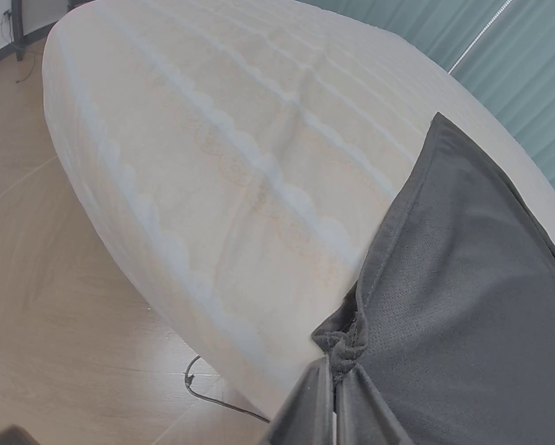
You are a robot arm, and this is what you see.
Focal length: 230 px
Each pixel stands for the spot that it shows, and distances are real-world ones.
The distance of point (473, 236) from point (197, 52) is about thirty-three centimetres.
When point (473, 236) and point (444, 146) are compared by camera distance, the farther is point (444, 146).
In camera coordinates, point (142, 123) has a depth of fifteen centimetres.
Point (197, 52) sits twenty-one centimetres from the camera.
The depth at point (367, 84) is twenty-nine centimetres.
Straight-line distance, point (142, 123) to point (374, 39): seventy-four centimetres.
Of the two, point (374, 39) and point (312, 33), the one nearest the camera is point (312, 33).
